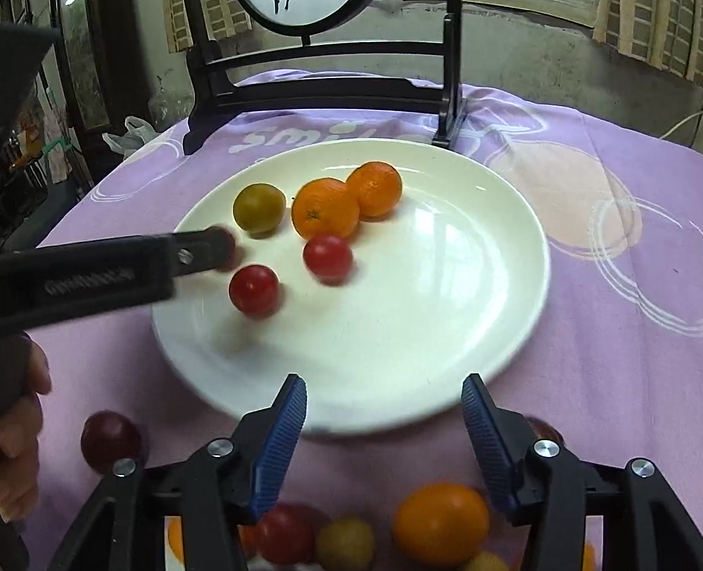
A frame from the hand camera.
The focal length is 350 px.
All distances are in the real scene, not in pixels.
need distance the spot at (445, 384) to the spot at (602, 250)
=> 17.4 cm
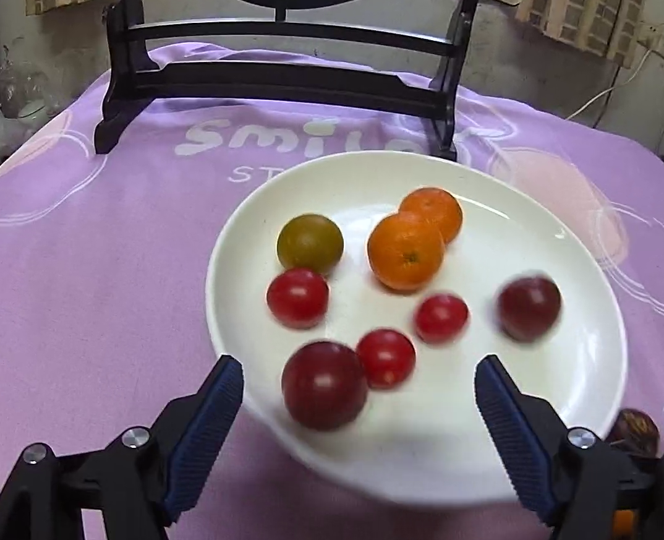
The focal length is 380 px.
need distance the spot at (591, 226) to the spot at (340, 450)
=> 30.7 cm
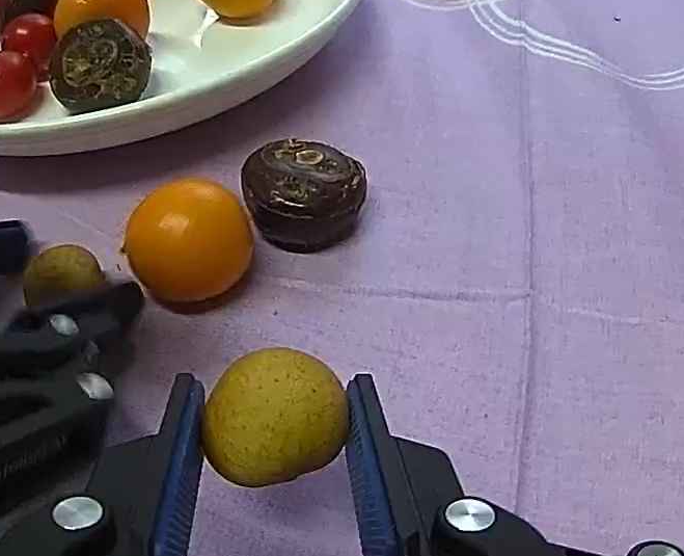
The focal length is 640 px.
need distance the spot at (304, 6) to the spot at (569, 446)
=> 23.8 cm
